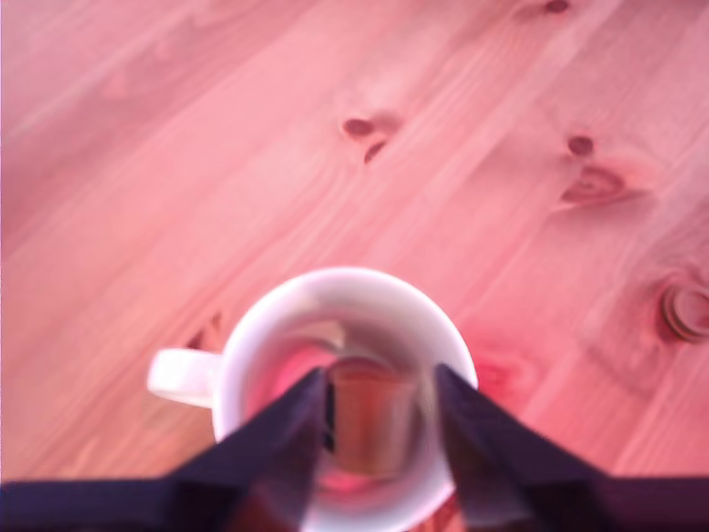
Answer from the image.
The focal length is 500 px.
Operator: Depth reading at the cup at 267,334, in centimeters?
Robot: 16.4
Operator: what is distance of the small pale lug at 178,378 to the camera
(Unit: centimeters)
Robot: 16.3
Operator: Tell me the distance between the camera and the surface at 65,382. (Unit: centimeters)
Robot: 22.1
Operator: Estimate the camera's range to the surface at 185,362. (Unit: centimeters)
Robot: 16.4
Operator: Please report the distance between the lens and the surface at 475,419. (Unit: centimeters)
Robot: 9.5
Operator: Ranking the surface at 207,165 and the surface at 156,472 by distance from the camera, which comes out farther?
Robot: surface at 207,165
Operator: Please give distance of the surface at 65,382 from the cup at 267,334. (Unit: centimeters)
Robot: 11.8
